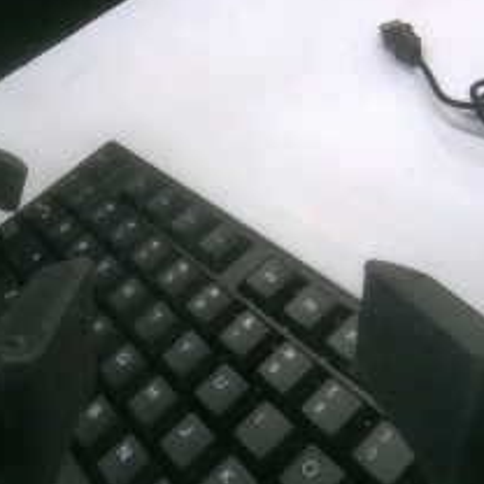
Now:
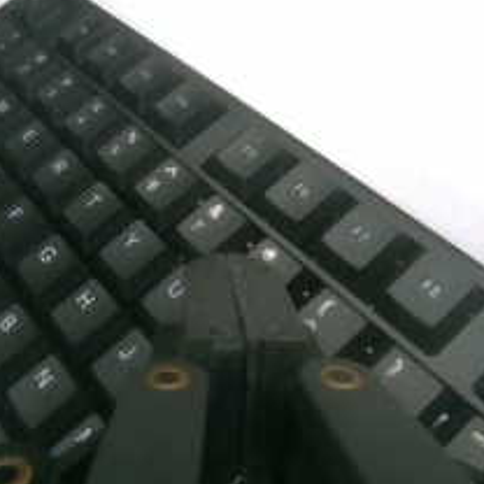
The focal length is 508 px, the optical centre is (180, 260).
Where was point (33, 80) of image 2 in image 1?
[105, 224]
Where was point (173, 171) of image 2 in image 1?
[215, 292]
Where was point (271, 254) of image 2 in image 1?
[289, 354]
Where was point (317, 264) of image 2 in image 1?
[327, 361]
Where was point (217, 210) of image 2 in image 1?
[249, 322]
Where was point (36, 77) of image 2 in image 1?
[107, 222]
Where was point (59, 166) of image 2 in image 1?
[128, 290]
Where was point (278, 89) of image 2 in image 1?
[292, 222]
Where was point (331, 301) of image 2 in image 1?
[336, 388]
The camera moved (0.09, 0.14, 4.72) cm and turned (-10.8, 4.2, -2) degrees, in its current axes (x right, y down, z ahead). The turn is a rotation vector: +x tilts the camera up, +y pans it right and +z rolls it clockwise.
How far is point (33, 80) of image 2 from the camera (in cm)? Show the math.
Same point in image 1: (105, 224)
Lens distortion: small
With the camera's turn undone = (105, 224) rotated by (10.8, -4.2, 2) degrees = (66, 121)
Shift in y = 121 - 80 = 41 px
Pixels from centre = 121 - 260 = -139 px
Depth = (focal length * move down - pixels from centre * move ahead) / shift = (508 * 0.14 - (-139) * 4.72) / 41 = (71.12 - (-656.08)) / 41 = 727.2 / 41 = 17.7 cm
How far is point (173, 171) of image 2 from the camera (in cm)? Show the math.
Same point in image 1: (215, 292)
Lens distortion: small
With the camera's turn undone = (215, 292) rotated by (10.8, -4.2, 2) degrees = (178, 196)
Shift in y = 196 - 171 = 25 px
Pixels from centre = 196 - 260 = -64 px
Depth = (focal length * move down - pixels from centre * move ahead) / shift = (508 * 0.14 - (-64) * 4.72) / 25 = (71.12 - (-302.08)) / 25 = 373.2 / 25 = 14.9 cm
